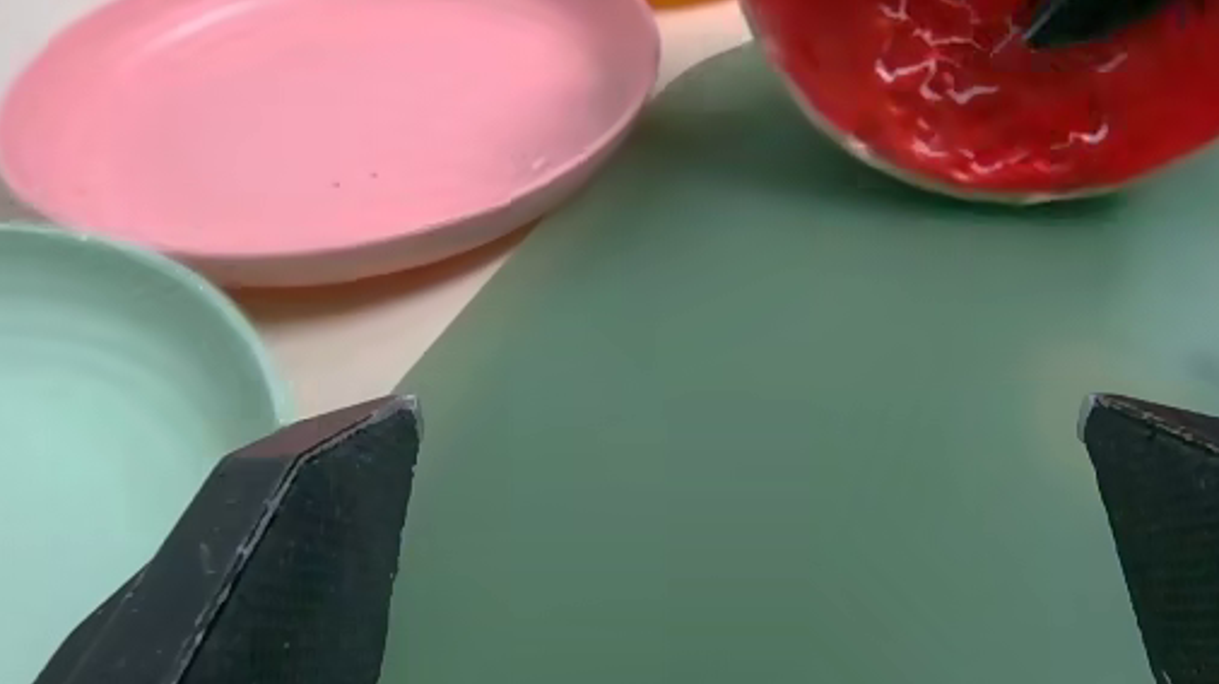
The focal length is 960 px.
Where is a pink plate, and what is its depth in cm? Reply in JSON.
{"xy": [314, 111], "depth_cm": 30.1}
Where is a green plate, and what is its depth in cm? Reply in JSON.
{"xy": [78, 376], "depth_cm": 21.6}
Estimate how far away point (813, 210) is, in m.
0.266
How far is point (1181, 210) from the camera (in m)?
0.260
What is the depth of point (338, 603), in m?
0.078
